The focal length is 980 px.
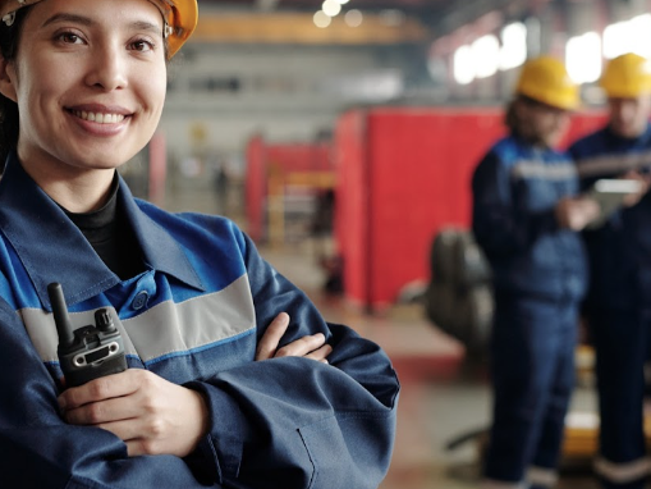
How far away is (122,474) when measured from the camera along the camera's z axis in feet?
3.98

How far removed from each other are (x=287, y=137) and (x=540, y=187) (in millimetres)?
25538

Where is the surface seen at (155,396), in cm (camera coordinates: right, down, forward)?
(-22, 19, 125)

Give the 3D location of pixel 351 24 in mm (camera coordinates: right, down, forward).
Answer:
(714, -6208, 27656)

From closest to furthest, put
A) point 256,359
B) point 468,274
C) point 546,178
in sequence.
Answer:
1. point 256,359
2. point 546,178
3. point 468,274

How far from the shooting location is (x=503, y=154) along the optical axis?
413cm

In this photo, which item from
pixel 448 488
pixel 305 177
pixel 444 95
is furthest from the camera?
pixel 305 177

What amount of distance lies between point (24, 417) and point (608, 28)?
1968cm

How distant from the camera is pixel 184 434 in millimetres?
1283

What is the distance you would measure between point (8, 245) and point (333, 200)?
14.4 meters

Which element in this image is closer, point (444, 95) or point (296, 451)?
point (296, 451)

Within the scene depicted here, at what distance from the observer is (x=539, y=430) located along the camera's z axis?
13.8 feet

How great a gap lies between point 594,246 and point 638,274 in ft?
0.86

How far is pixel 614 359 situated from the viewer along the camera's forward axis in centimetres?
441

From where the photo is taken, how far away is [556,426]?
4.29m

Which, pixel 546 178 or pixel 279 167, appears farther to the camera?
pixel 279 167

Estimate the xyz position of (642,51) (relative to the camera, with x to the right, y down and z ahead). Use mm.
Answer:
(5817, -3556, 18488)

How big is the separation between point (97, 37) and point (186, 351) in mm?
469

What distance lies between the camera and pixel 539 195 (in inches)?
161

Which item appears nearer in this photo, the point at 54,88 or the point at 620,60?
the point at 54,88

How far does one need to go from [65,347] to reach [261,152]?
780 inches

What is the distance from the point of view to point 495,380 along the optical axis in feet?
13.7

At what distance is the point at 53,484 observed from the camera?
3.83 feet
